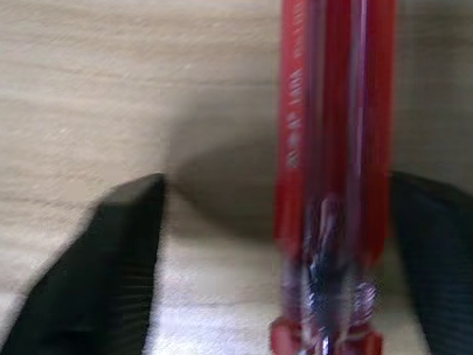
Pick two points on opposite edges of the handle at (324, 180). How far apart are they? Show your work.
True span ≈ 2.2 cm
Opposite edges: (277, 179), (388, 183)
Apparent span = sqrt((388 - 277)^2 + (183 - 179)^2) = 111 px
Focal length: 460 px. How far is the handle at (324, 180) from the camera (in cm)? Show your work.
Distance = focal length * true span / apparent span = 460 * 2.2 / 111 = 9.1 cm
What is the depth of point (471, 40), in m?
0.101
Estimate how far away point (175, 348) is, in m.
0.105
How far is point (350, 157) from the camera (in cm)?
8.8
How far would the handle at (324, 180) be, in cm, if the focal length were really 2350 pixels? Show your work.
Distance = focal length * true span / apparent span = 2350 * 2.2 / 111 = 46.6 cm
